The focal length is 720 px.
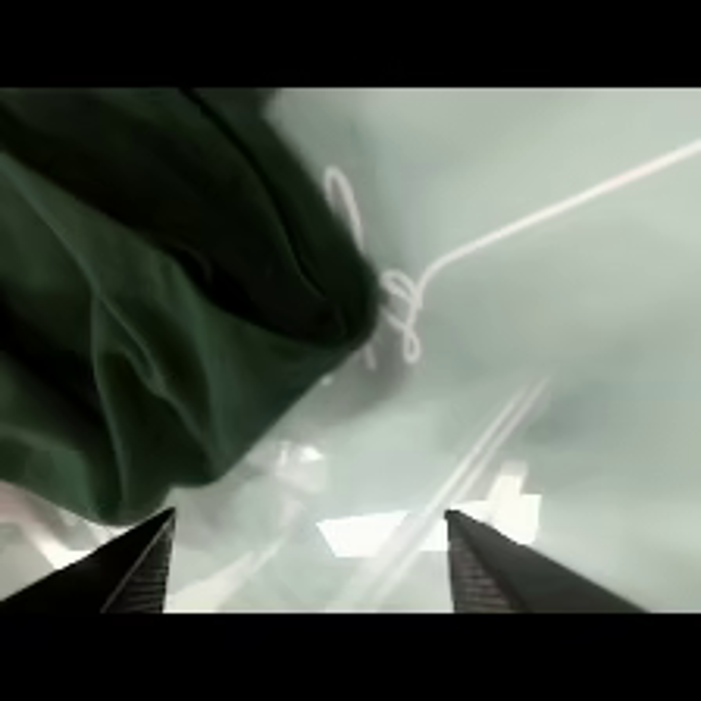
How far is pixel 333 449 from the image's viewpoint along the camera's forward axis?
0.21m

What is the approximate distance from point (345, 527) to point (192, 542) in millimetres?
93

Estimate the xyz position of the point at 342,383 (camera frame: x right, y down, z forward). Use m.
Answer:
(0.011, -0.002, 0.198)

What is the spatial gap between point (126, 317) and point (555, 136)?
12.5cm

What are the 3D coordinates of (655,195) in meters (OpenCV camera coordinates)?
(0.062, -0.034, 0.126)

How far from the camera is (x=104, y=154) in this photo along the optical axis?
7.98 inches

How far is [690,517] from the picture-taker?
0.15 meters

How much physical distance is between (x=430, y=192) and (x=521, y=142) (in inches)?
0.88

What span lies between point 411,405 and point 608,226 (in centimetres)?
6.9

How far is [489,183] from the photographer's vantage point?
0.468 feet

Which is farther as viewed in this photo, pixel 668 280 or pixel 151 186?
pixel 151 186

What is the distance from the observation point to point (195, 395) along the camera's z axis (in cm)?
21.5

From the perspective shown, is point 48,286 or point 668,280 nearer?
point 668,280

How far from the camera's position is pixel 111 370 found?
22.6 centimetres

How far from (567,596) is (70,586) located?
97 mm

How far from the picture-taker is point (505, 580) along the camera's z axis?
0.15 metres

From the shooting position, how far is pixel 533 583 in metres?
0.14

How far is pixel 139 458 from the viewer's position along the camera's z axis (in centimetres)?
24.0

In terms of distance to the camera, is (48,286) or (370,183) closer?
(370,183)

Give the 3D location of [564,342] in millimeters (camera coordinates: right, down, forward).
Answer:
(55, -10, 151)

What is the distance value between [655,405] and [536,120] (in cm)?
6.2
